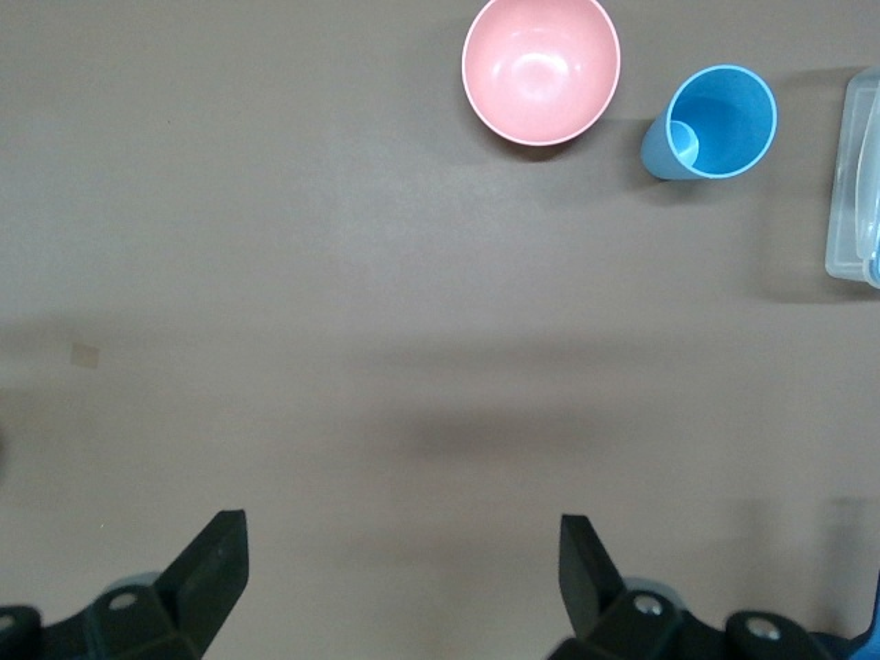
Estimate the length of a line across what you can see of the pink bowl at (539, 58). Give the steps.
Real size ≈ 13.6 cm
Edges: (462, 72), (619, 72)
Size in pixels = 619 − 462 = 157 px
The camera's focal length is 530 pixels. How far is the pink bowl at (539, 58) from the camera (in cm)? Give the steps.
Distance = focal length × real size ÷ size in pixels = 530 × 13.6 ÷ 157 = 45.9 cm
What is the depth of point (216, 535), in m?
0.13
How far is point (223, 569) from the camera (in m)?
0.13
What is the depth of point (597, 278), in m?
0.53
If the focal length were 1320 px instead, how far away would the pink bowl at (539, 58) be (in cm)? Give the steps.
Distance = focal length × real size ÷ size in pixels = 1320 × 13.6 ÷ 157 = 114.3 cm
